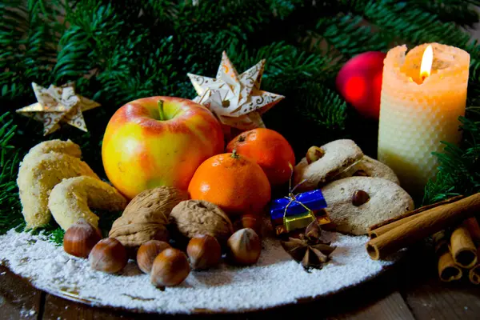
| longest extent of the pillar candle (centimetres) | 10.2 |
| width (the red and yellow apple) (centimetres) | 8.2 |
| the paper star ornament seen at (235,95) grip opening (centimetres) | 6.4 |
